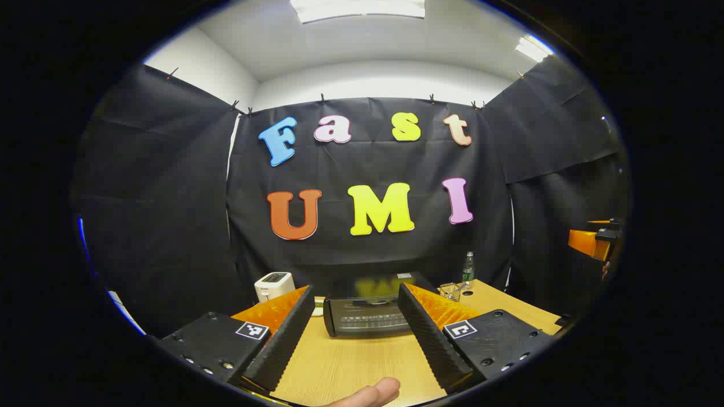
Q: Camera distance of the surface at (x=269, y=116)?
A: 991 mm
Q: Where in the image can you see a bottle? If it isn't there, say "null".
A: (x=468, y=267)
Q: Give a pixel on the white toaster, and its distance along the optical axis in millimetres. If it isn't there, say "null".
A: (x=273, y=285), 577 mm
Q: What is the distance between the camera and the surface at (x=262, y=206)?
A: 920 mm
